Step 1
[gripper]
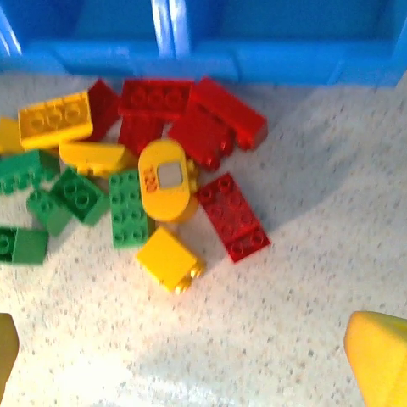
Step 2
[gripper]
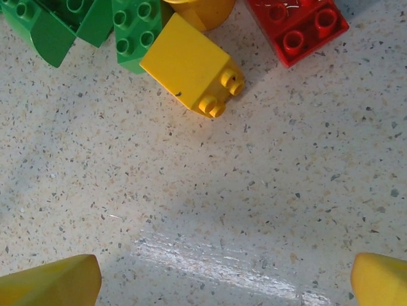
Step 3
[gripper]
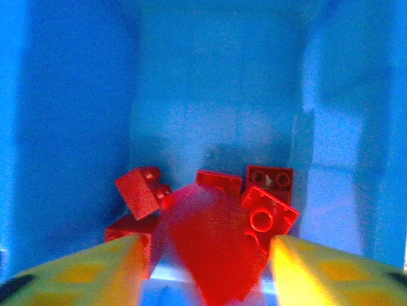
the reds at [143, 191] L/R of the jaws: left
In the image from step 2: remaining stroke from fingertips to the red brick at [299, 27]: 0.077 m
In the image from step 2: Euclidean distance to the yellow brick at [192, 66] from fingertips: 0.093 m
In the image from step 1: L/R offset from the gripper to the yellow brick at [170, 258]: left: 0.005 m
